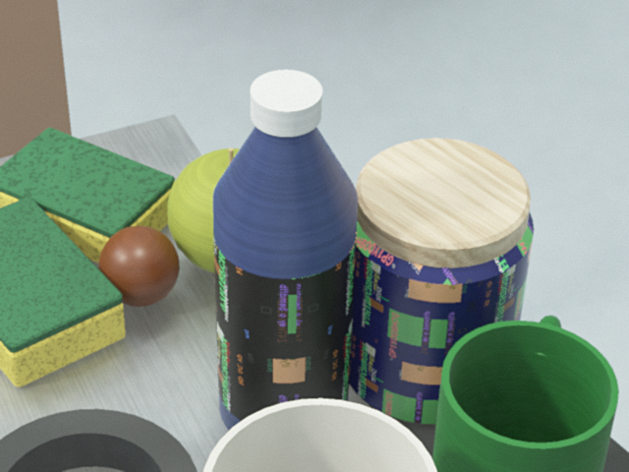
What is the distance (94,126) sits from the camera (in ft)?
7.288

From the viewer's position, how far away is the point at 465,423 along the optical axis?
612 mm

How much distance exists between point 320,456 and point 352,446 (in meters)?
0.015

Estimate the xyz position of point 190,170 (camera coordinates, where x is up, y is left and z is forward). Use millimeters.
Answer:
(35, 66, 802)

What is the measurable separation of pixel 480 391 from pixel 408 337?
0.152 feet

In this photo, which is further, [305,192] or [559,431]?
[559,431]

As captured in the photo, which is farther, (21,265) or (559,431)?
(21,265)

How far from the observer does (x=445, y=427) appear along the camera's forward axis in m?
0.630

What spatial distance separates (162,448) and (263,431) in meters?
0.110

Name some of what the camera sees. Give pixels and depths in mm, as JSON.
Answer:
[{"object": "jar", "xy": [432, 265], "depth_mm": 677}, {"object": "sponge", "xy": [85, 189], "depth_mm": 835}]

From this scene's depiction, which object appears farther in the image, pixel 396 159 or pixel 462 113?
pixel 462 113

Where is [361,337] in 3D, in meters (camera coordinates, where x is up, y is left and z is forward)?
(-0.049, -0.023, 0.726)

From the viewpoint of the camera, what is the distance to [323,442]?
61.6 centimetres

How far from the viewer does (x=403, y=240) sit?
2.209 feet

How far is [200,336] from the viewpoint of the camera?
2.593ft

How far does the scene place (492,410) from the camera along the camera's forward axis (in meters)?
0.689

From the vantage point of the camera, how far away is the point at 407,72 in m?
2.344

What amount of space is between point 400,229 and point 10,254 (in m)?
0.229
